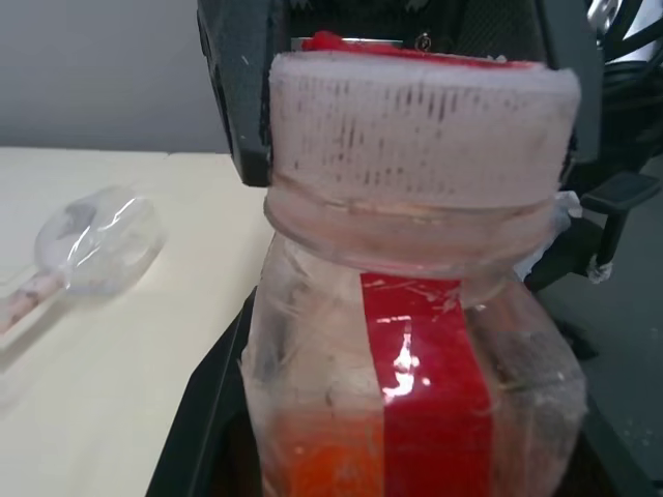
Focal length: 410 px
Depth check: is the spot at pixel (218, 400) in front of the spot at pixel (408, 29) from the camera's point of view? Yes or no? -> yes
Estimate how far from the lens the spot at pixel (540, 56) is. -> About 65 mm from the camera.
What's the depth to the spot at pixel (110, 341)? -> About 274 mm.
